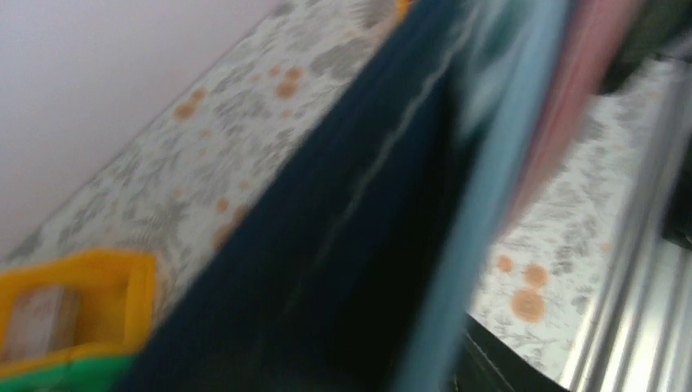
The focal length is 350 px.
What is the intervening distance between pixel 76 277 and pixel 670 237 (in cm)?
76.1

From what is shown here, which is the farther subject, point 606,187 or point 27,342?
point 606,187

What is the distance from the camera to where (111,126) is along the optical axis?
553 millimetres

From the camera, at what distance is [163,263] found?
0.49 m

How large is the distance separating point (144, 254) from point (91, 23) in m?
0.31

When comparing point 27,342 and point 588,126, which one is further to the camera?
point 588,126

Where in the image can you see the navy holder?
(326, 246)

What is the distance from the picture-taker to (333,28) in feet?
2.25

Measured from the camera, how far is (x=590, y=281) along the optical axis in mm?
438

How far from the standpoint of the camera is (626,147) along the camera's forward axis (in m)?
0.52

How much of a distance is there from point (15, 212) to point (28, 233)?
0.04 meters

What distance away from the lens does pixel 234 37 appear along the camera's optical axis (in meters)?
0.68

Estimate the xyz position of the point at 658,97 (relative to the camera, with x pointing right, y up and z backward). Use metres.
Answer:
(0.497, 0.155, -0.558)

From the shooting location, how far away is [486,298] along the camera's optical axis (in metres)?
0.44

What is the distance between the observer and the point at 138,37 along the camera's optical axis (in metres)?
0.52

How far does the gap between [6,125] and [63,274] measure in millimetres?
198

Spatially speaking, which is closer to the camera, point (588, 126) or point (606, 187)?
point (606, 187)

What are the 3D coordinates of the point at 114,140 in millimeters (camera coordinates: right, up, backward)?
(-378, 89, -568)

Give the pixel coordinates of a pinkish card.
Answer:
(564, 107)
